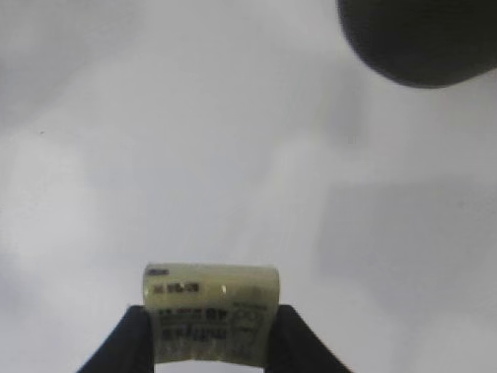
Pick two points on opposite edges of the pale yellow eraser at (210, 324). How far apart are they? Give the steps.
Physical span ≈ 2.3 cm
Endpoints: (209, 361), (212, 265)
Span in the image = √((212 - 209)² + (361 - 265)²) = 96 px
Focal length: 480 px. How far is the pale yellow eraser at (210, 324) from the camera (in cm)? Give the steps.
Distance from the camera = focal length × physical span / span in the image = 480 × 2.3 / 96 = 11.5 cm
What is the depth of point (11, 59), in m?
0.200
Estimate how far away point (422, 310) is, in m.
0.209
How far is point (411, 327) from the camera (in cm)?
21.0
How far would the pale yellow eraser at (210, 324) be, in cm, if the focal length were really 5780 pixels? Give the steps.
Distance from the camera = focal length × physical span / span in the image = 5780 × 2.3 / 96 = 138.5 cm
